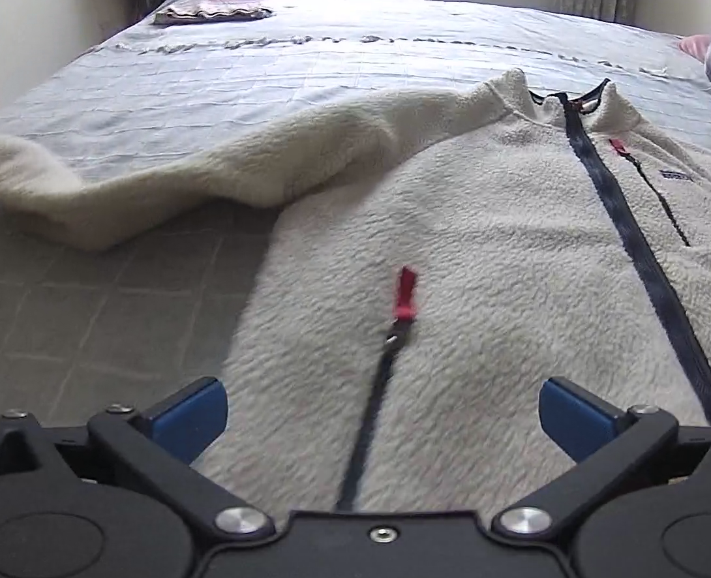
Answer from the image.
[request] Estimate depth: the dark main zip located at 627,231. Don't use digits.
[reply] three hundred sixty-two millimetres
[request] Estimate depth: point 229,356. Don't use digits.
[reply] two hundred fifty-four millimetres
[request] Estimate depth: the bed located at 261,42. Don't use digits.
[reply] eight hundred fifty millimetres
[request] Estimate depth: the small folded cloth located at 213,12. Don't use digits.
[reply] one thousand forty-four millimetres
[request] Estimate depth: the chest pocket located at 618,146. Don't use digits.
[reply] four hundred seventy-four millimetres
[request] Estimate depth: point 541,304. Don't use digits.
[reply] two hundred eighty-three millimetres
